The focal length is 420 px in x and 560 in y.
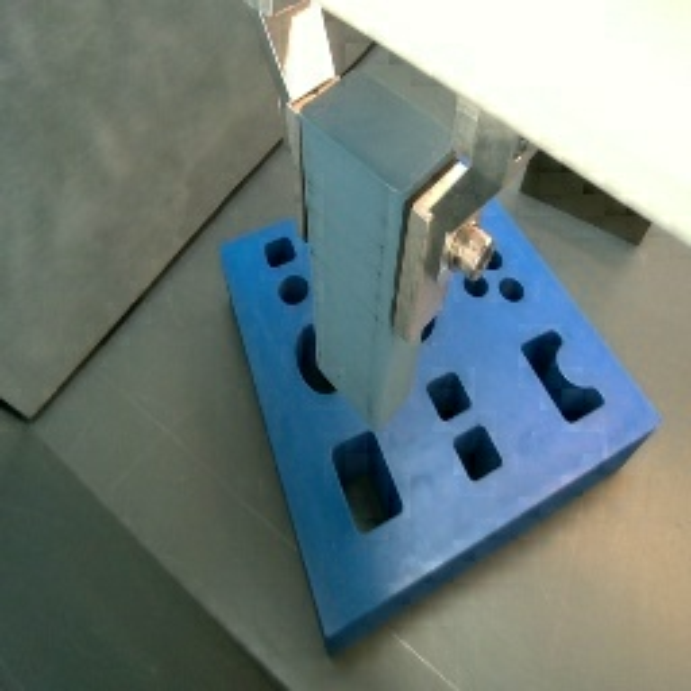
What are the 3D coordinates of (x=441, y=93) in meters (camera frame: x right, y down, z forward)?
(0.133, -0.245, 0.536)

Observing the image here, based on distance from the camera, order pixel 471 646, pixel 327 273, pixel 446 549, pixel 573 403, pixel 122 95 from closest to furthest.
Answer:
1. pixel 327 273
2. pixel 446 549
3. pixel 471 646
4. pixel 573 403
5. pixel 122 95

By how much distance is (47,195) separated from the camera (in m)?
0.330

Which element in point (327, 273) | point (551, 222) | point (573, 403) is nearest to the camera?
point (327, 273)

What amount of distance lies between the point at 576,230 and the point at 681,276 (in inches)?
3.73

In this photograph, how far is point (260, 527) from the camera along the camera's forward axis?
28.3cm

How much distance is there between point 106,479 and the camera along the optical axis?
0.299 meters

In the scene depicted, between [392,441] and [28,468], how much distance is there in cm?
21.8

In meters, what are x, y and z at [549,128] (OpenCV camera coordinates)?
(0.035, -0.028, 0.070)

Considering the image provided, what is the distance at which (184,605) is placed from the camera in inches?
9.61

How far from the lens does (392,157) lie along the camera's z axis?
0.112 metres

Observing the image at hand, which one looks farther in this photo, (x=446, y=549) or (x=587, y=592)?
(x=587, y=592)

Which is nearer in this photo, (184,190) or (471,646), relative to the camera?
(471,646)

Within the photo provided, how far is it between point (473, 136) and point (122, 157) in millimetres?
358

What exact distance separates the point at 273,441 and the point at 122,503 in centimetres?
12.1

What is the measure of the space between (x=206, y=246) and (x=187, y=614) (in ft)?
0.841

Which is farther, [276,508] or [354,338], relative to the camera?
[276,508]

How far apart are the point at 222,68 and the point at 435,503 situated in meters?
0.385

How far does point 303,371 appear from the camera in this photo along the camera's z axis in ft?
1.047

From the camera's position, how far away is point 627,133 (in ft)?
0.205

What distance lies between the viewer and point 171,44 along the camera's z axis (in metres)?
0.400

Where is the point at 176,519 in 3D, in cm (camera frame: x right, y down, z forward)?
(-10.9, 8.7, 28.6)

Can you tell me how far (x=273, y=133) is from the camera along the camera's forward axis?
471 millimetres
